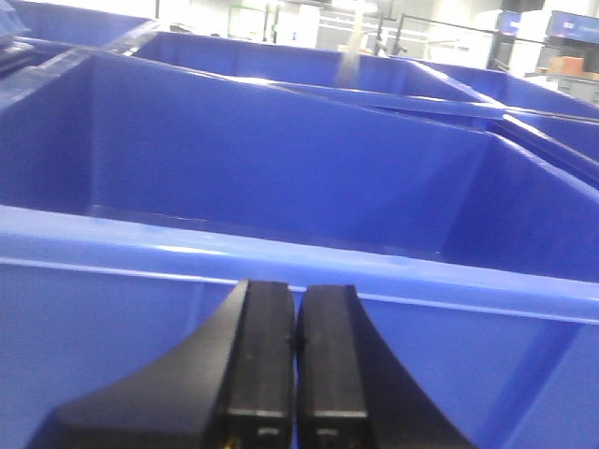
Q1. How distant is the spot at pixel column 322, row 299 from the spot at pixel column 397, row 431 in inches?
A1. 2 inches

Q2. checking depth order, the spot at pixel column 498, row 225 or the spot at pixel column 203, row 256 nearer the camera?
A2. The spot at pixel column 203, row 256

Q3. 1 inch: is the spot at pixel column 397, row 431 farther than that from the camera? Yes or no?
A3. Yes

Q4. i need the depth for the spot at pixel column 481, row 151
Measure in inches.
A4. 22 inches

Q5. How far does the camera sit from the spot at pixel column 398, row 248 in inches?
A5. 23 inches

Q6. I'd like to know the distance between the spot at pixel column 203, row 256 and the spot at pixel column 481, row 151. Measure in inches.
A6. 18 inches

